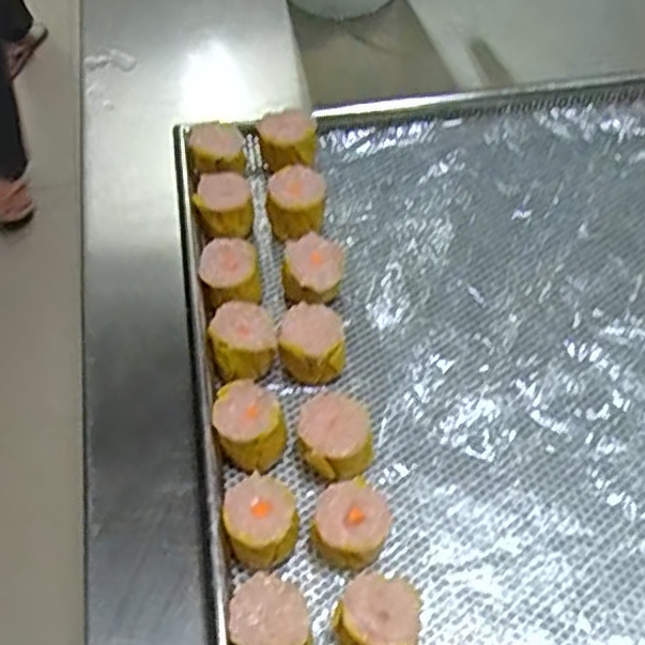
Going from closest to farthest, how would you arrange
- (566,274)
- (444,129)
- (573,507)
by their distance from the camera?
(573,507)
(566,274)
(444,129)

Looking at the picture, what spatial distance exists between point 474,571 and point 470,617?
0.89 inches

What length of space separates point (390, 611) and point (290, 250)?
0.693 ft

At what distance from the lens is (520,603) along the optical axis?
0.369 metres

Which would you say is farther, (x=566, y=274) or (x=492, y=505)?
(x=566, y=274)

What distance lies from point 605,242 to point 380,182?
151 millimetres

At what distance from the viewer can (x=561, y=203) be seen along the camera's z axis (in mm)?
522

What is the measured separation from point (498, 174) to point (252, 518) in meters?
0.298

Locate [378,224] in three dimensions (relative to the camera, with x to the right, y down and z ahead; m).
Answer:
(0.036, -0.064, 0.517)

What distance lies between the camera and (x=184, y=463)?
0.412 m

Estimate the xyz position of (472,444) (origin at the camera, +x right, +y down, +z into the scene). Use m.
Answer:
(0.079, 0.065, 0.421)

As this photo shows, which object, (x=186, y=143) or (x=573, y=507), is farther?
(x=186, y=143)

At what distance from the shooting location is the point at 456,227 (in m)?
0.510

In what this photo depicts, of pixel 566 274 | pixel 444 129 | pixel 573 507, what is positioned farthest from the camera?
pixel 444 129

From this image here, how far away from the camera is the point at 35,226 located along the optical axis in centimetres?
190.8

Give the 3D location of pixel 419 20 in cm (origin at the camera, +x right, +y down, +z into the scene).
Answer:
(8.2, -25.4, 67.8)

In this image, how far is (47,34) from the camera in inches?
93.57

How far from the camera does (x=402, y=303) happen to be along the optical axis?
47.5 centimetres

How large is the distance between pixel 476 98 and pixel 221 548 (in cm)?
36.7

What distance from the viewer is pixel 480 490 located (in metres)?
0.406

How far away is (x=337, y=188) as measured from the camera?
1.758 ft

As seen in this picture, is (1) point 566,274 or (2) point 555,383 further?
(1) point 566,274
